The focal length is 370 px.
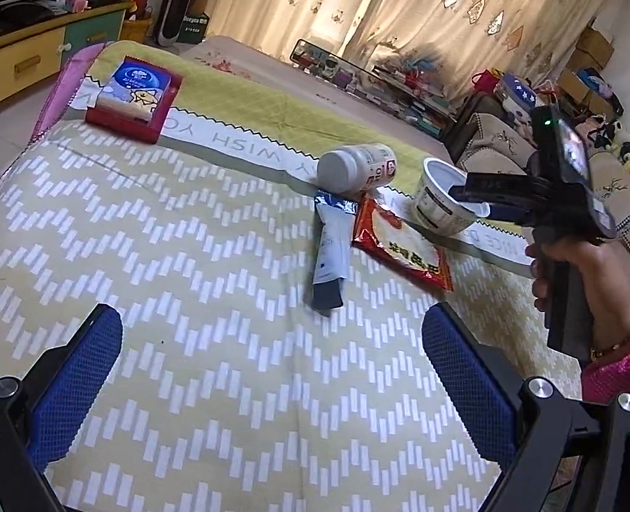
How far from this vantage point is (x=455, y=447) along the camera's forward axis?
0.229 meters

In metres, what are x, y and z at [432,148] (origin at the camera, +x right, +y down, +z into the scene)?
(0.818, -0.702, 2.372)

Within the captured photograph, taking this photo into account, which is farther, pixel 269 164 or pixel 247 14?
pixel 247 14

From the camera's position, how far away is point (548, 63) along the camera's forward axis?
7.623 ft

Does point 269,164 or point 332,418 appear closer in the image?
point 332,418

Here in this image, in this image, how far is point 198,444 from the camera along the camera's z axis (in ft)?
0.531

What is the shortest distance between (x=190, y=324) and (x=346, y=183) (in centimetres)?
20.1

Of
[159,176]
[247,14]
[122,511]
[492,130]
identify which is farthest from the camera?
[247,14]

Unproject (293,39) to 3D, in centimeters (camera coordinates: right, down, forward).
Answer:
(-12.9, -164.7, 250.7)

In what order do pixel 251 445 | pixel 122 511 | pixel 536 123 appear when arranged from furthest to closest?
1. pixel 536 123
2. pixel 251 445
3. pixel 122 511

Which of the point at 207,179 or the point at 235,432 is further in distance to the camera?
the point at 207,179

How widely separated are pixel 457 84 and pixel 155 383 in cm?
308.0

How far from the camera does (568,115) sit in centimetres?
216.3

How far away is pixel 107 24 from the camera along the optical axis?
1.435 m

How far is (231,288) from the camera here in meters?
0.234

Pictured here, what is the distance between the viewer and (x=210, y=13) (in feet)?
7.734

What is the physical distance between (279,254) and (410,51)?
2.900 meters

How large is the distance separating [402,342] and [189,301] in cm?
15.9

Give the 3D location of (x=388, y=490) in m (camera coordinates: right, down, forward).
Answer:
(0.048, 0.142, 0.189)

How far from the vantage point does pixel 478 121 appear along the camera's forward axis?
7.097 feet

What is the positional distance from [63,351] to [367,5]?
3.035 meters

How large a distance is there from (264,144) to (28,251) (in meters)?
0.254

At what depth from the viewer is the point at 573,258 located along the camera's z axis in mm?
270
